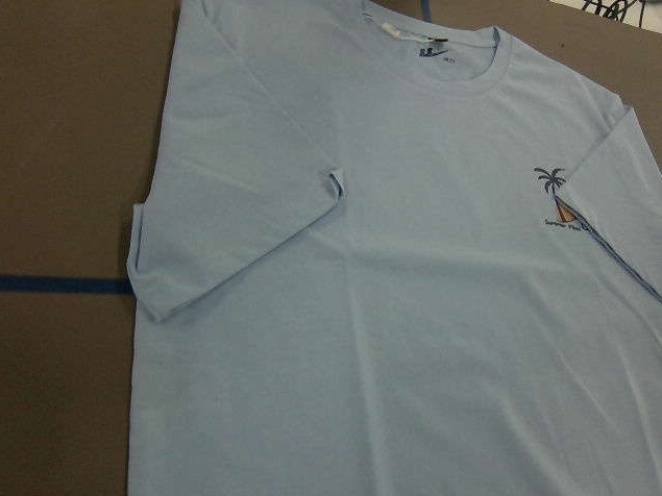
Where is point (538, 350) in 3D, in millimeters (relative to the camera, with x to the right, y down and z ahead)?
(162, 81, 379)

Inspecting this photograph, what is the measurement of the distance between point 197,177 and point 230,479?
197mm

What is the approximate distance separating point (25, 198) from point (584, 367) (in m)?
0.421

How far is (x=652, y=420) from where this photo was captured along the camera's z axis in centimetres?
38.9

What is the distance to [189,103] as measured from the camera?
0.368 metres

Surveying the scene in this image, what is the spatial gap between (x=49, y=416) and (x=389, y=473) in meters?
0.198

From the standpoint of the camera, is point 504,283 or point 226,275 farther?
point 504,283

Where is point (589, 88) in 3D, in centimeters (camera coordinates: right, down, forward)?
(30.0, -18.6, 56.2)

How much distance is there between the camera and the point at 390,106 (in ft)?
1.444

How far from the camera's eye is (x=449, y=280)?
377mm

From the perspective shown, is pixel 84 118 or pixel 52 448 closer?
pixel 52 448

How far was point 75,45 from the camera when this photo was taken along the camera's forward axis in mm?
356

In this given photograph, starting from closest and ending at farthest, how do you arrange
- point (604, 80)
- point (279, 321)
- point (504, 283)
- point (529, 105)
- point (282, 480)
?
point (282, 480) < point (279, 321) < point (504, 283) < point (529, 105) < point (604, 80)

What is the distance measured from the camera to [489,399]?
34.7 cm

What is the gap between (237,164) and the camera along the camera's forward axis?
358 millimetres

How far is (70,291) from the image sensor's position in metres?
0.285

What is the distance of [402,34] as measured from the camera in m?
0.489

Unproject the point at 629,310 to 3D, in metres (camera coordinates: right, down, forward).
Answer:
(0.266, 0.055, 0.430)

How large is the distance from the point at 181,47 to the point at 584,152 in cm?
40.9

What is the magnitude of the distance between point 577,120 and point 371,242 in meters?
0.318

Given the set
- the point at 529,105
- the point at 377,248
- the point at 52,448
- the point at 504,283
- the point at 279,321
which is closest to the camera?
the point at 52,448

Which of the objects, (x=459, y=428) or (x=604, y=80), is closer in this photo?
(x=459, y=428)

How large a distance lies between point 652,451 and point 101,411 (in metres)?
0.401
